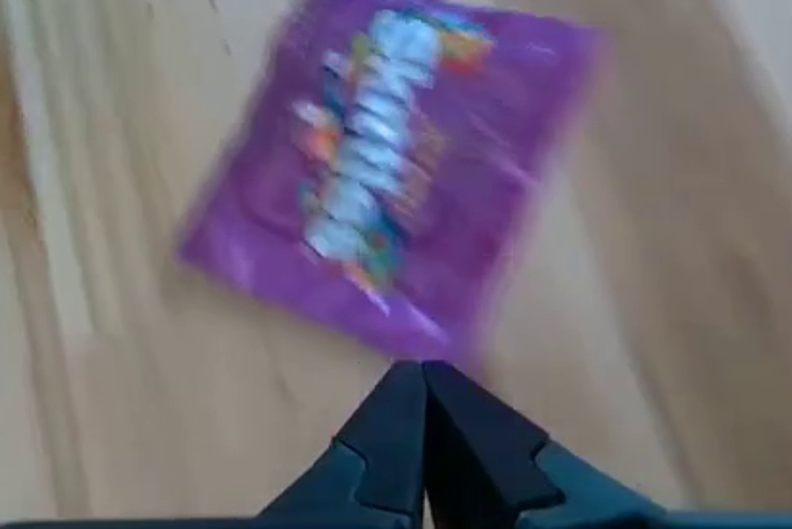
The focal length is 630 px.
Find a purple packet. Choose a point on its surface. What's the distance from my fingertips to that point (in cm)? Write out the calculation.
Where the fingertips would meet: pixel (432, 387), depth ≈ 10.9 cm
Purple packet: pixel (362, 210), depth ≈ 14.6 cm
Forward = object depth - fingertip depth = 14.6 - 10.9 = 3.7 cm
Right of the fingertips ≈ -1.3 cm
Down from the fingertips ≈ -3.5 cm
Distance = √(forward² + right² + down²) = √(3.7² + (-1.3)² + (-3.5)²) = 5.3 cm
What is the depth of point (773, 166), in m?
0.126
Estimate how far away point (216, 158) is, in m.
0.159
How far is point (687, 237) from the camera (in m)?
0.128
